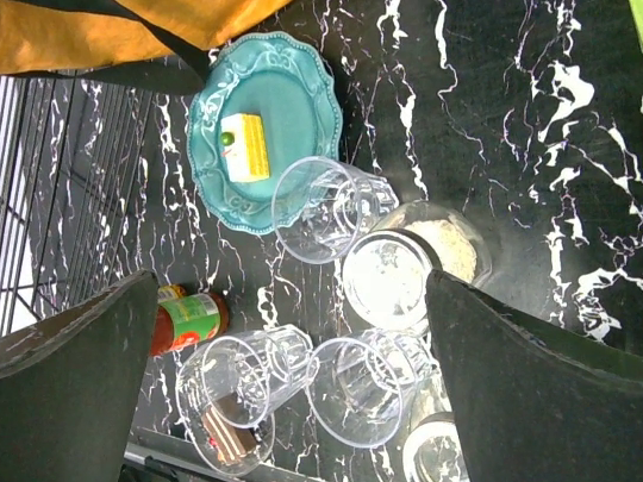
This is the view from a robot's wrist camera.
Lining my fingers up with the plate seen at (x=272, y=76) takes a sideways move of 2.4 cm left.
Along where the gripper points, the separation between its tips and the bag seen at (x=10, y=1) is 26.3 cm.
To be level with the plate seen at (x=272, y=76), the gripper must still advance 34.3 cm.
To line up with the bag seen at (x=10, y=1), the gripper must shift left.
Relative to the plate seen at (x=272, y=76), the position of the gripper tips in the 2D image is lower.
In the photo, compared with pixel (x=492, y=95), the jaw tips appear lower.
